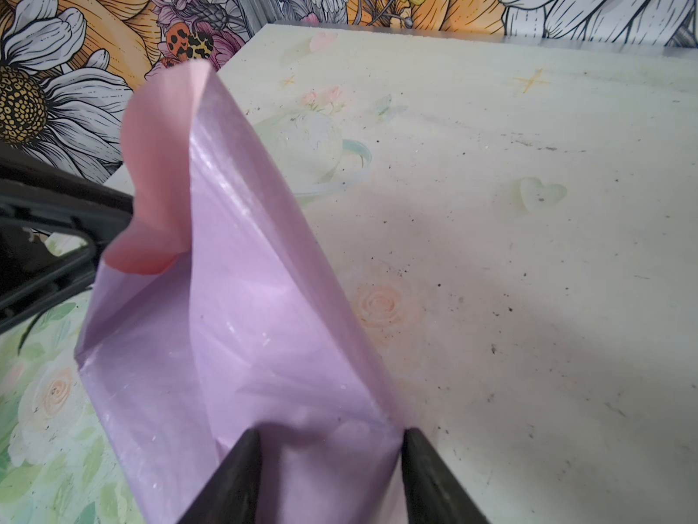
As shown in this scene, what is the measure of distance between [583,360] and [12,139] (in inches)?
29.92

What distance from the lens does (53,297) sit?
9.5 cm

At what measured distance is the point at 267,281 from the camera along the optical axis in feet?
0.262

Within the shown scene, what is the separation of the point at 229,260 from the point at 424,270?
0.646 ft

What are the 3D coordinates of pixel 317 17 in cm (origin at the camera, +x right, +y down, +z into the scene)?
(-6.1, -42.9, 57.2)

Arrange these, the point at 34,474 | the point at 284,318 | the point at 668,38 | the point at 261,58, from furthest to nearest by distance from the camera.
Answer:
the point at 261,58, the point at 668,38, the point at 34,474, the point at 284,318

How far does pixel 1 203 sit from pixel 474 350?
0.244 m

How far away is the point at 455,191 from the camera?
28.3cm

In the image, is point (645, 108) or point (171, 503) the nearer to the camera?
point (171, 503)

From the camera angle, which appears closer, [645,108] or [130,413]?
[130,413]

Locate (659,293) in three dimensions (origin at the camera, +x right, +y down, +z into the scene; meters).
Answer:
(0.200, 0.019, 0.201)

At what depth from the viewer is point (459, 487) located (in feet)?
0.222

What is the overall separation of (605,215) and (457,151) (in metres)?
0.129

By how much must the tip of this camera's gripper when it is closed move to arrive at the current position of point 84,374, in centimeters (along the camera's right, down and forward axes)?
(-10.2, -1.2, 2.1)

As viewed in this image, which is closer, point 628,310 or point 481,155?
point 628,310

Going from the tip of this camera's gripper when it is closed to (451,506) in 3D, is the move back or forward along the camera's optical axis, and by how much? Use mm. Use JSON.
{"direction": "back", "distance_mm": 30}

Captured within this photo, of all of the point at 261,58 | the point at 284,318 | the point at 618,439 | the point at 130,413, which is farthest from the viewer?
the point at 261,58

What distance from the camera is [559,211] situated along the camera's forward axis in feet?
0.808

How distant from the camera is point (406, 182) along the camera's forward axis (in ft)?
0.996

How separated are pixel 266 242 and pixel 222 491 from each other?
5.5 centimetres

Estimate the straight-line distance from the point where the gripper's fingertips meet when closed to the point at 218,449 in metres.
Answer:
0.038

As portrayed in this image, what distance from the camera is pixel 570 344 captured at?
0.200 m

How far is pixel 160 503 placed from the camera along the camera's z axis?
0.094 metres

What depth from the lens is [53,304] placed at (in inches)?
3.81

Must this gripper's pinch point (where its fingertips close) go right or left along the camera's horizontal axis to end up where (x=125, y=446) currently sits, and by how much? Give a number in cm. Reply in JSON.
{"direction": "left", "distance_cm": 7.6}

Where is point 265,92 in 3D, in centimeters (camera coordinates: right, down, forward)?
(-13.4, -25.1, 47.4)

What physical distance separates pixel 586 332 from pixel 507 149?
0.166m
